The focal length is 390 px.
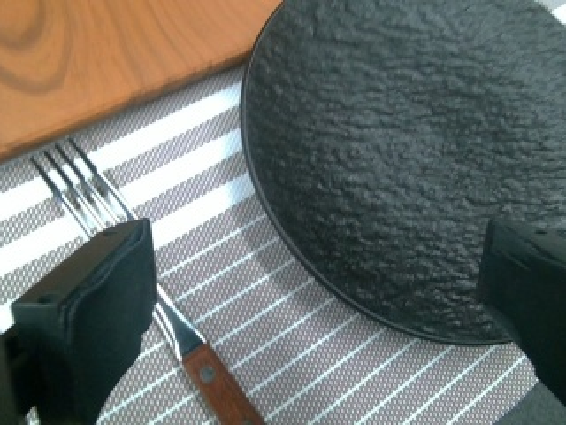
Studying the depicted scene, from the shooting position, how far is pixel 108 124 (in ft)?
0.61

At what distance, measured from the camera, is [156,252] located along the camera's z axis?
0.17 metres

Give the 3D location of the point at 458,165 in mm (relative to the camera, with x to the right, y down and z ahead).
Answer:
(93, -25, 202)

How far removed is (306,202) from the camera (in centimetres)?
17.5

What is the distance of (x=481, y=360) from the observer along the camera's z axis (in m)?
0.19

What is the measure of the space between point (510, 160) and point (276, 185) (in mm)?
132

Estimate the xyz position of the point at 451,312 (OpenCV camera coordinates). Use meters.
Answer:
(0.076, 0.045, 0.173)

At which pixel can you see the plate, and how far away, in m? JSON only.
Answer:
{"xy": [439, 151], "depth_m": 0.202}

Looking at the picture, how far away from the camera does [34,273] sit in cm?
16.3

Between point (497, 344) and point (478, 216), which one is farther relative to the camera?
point (478, 216)

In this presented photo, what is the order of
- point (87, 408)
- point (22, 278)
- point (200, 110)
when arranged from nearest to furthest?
point (87, 408), point (22, 278), point (200, 110)

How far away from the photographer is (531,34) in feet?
0.72

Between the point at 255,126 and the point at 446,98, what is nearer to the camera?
the point at 255,126

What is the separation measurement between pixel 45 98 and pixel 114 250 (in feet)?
0.47

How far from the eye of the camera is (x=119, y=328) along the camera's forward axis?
0.08 m

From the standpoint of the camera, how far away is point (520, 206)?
201 mm

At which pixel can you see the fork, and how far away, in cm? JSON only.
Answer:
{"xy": [214, 378], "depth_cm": 15.5}

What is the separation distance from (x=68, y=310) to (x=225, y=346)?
11.7 cm

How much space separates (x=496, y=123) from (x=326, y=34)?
0.346ft
